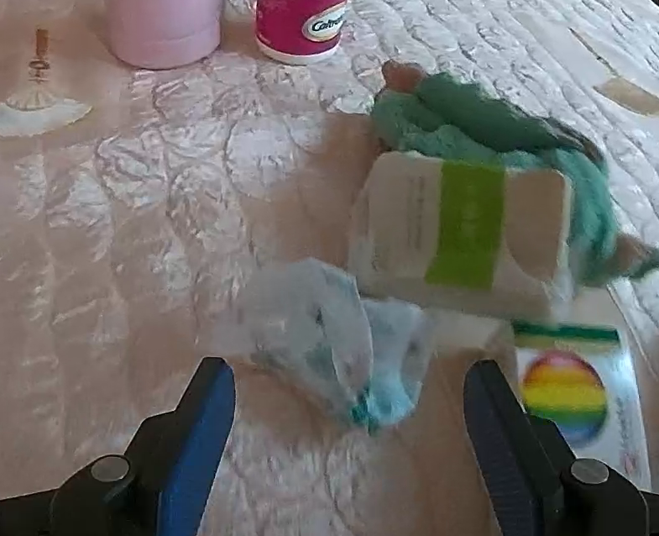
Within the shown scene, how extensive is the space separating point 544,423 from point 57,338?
0.530ft

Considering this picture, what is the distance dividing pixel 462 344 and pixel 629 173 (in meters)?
0.169

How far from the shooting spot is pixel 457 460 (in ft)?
0.545

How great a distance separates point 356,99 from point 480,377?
0.614ft

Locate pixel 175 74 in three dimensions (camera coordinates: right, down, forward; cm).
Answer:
(-8.3, -10.3, 25.5)

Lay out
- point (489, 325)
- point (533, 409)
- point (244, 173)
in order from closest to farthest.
point (533, 409)
point (489, 325)
point (244, 173)

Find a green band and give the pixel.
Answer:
(461, 225)

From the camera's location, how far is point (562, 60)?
12.66 inches

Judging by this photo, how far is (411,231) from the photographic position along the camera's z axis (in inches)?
7.06

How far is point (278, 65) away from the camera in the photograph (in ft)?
0.884

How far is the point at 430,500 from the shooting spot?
158mm

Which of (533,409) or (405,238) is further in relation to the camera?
(405,238)

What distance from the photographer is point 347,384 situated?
157mm

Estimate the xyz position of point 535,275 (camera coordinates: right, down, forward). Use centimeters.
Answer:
(6.6, 0.3, 15.7)

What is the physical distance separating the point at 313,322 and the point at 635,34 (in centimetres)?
42.8

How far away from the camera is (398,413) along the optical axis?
0.530ft

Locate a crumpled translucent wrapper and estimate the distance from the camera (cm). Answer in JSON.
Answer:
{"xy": [310, 347], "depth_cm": 16.0}

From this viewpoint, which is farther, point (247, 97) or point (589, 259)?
point (247, 97)

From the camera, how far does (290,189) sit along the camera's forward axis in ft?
0.723
